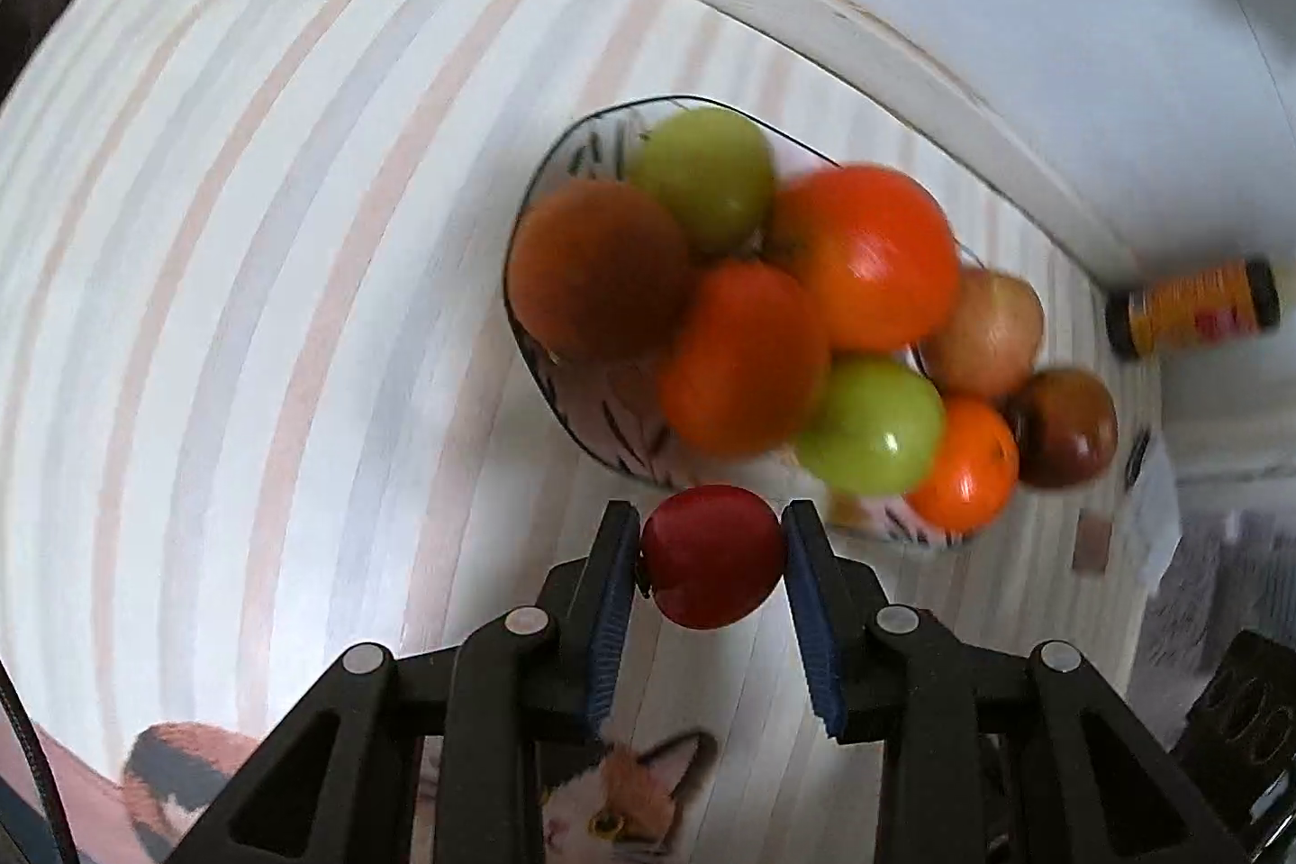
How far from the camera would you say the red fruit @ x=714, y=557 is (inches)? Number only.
4.2
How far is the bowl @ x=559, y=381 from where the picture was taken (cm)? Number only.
18.5
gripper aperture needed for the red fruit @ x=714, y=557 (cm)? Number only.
3.1
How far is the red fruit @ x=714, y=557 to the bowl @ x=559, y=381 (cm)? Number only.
10.0
